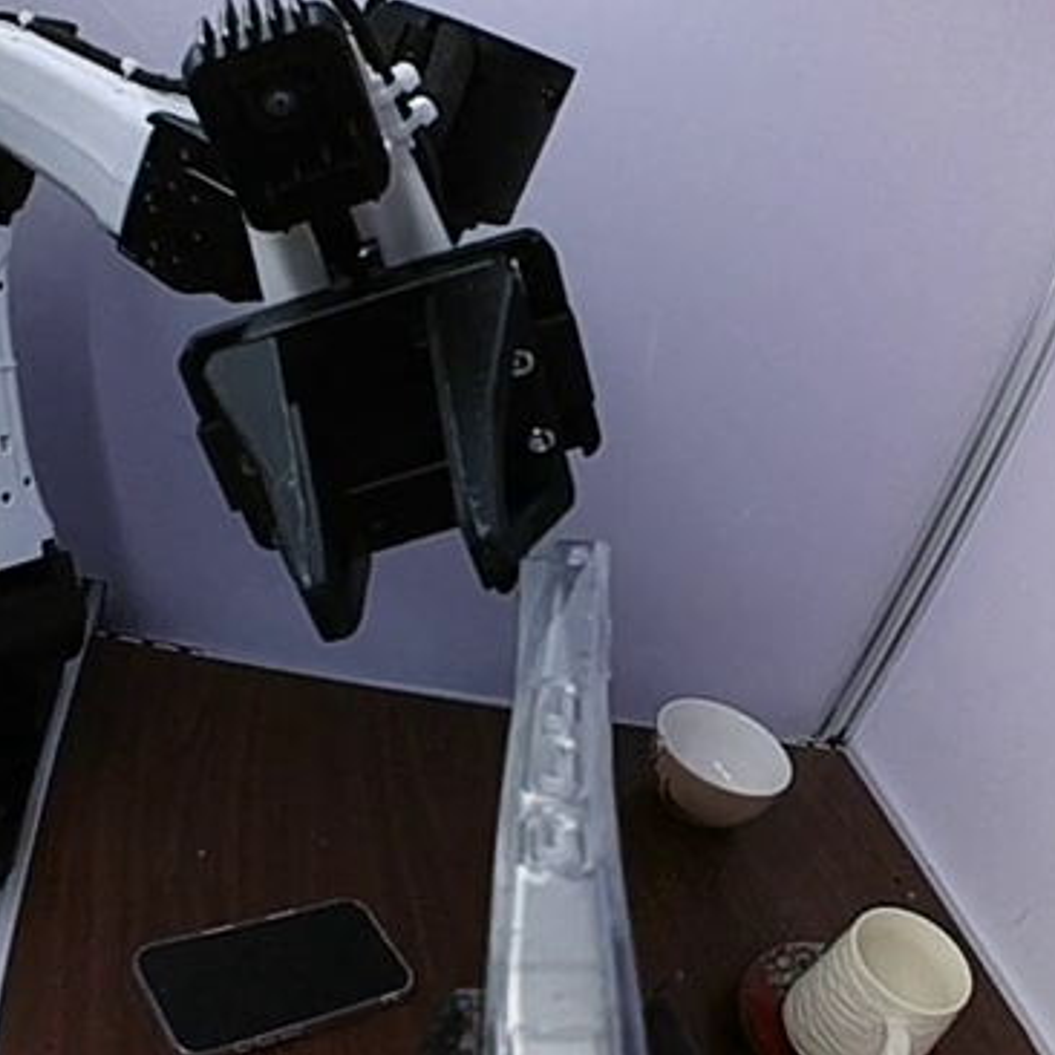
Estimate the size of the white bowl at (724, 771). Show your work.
True size: about 11.1 cm
Edges: (662, 709), (762, 809)
Apparent size = sqrt((762 - 662)^2 + (809 - 709)^2) = 141 px
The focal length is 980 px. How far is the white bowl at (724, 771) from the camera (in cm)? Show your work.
Depth = focal length * true size / apparent size = 980 * 11.1 / 141 = 77.1 cm
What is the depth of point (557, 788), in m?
0.089
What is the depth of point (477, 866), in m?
0.628
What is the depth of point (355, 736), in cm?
70.2
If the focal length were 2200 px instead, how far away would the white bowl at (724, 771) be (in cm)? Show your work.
Depth = focal length * true size / apparent size = 2200 * 11.1 / 141 = 173.2 cm
